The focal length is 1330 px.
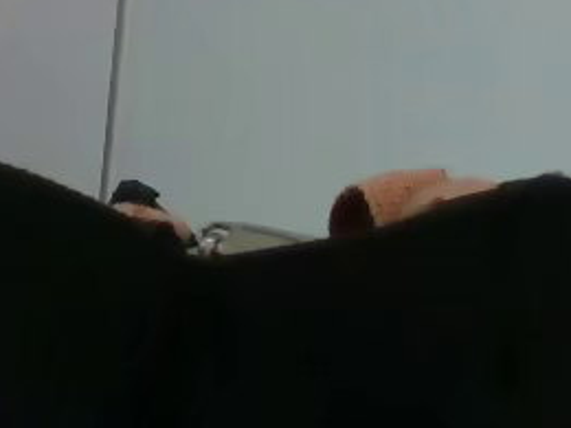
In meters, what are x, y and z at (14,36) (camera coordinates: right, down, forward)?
(-0.097, -0.064, 0.482)

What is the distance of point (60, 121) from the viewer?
0.50 meters

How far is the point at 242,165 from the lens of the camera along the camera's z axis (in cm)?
59.1

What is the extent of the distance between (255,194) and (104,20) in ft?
0.40

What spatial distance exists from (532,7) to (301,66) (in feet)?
0.68

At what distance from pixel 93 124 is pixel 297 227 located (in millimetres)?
142

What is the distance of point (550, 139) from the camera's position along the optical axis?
80.3cm

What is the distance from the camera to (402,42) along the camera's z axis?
671mm

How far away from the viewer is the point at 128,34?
52.5cm

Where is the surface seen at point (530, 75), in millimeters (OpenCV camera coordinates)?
(139, -79, 774)

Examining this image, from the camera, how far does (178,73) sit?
551 mm

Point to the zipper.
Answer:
[218,240]

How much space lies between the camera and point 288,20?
601 mm

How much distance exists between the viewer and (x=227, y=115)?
1.896 ft
